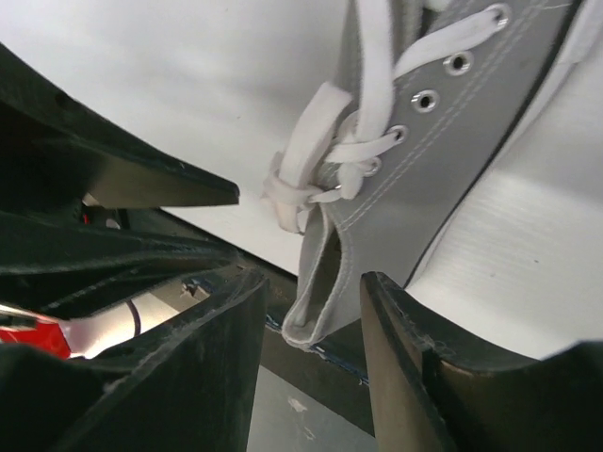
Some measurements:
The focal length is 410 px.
Input: Please tell me the depth of the surface at column 171, row 367 as seen from the camera. I need it in cm. Answer in JSON.
Output: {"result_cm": 6.2}
Input: The surface at column 234, row 207 or the surface at column 324, row 194, farther from camera? Answer in JSON.
Output: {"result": "surface at column 234, row 207"}
Input: please estimate depth for the surface at column 377, row 348
I need it in cm. Answer in JSON.
Output: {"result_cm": 10.9}
Input: What's nearer the camera in this picture, the surface at column 494, row 91 or the surface at column 185, row 101? Answer in JSON.
Output: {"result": "surface at column 494, row 91"}
